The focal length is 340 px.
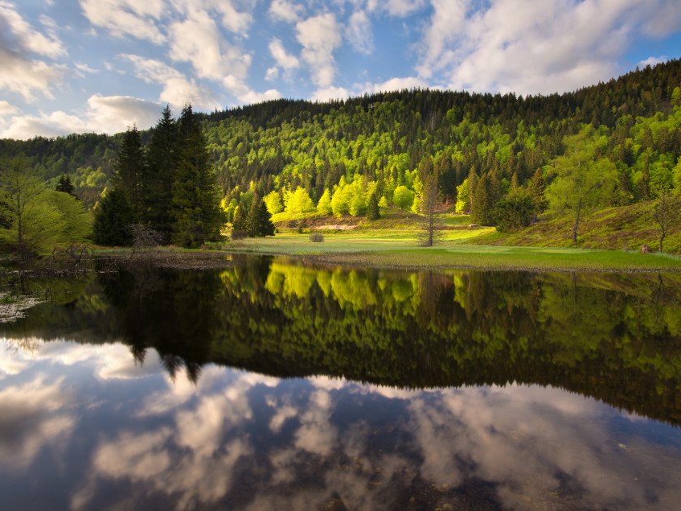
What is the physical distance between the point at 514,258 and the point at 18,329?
118 feet

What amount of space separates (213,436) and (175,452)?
57 cm

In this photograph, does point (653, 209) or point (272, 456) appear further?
point (653, 209)

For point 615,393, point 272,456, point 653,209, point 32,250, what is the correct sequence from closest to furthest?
point 272,456 < point 615,393 < point 32,250 < point 653,209

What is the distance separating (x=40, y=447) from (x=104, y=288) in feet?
50.7

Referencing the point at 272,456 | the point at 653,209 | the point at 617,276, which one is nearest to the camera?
the point at 272,456

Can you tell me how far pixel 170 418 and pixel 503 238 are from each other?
215ft

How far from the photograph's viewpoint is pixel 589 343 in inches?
378

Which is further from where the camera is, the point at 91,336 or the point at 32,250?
the point at 32,250

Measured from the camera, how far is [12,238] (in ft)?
106

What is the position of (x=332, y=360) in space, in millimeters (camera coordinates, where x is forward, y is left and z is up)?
(8766, 188, -2666)

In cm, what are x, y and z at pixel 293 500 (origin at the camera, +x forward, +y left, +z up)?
(392, 53, -278)

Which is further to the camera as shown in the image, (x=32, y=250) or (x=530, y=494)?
(x=32, y=250)

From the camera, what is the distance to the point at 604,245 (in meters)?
44.6

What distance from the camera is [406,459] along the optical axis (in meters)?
4.73

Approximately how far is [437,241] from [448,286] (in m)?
43.4

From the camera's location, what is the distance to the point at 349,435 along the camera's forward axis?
5.38m

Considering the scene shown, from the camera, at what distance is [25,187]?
32.2 metres

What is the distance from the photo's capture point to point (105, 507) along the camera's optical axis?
3877 millimetres

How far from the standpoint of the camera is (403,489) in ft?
13.4

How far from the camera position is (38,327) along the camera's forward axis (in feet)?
36.8

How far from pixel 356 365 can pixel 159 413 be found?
13.8 feet

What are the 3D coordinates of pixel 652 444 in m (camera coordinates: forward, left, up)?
(4.91, -4.59, -2.78)
